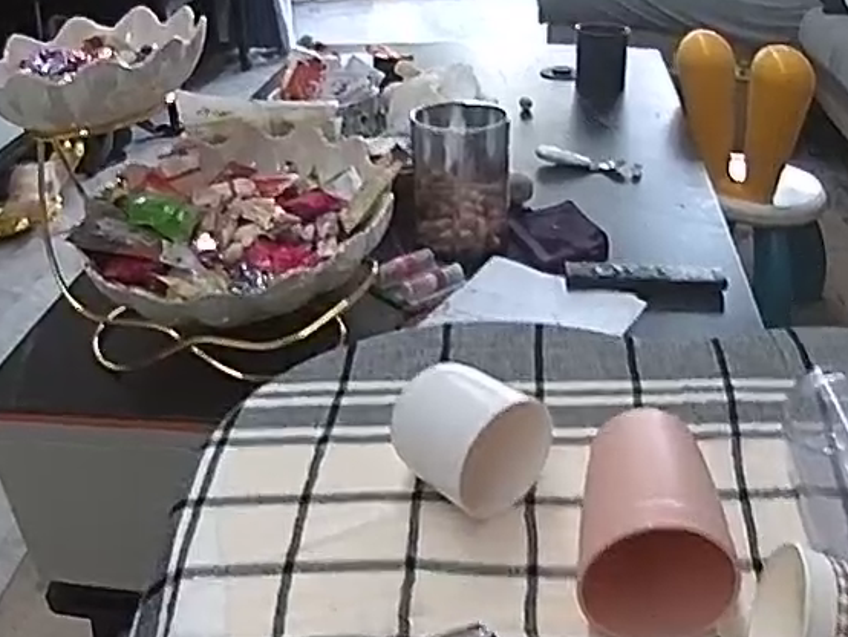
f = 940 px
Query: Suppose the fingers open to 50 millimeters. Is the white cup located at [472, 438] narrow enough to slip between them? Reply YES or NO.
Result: NO
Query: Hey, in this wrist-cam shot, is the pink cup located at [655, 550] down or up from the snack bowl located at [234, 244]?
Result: down
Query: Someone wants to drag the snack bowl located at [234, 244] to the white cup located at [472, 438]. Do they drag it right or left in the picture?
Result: right
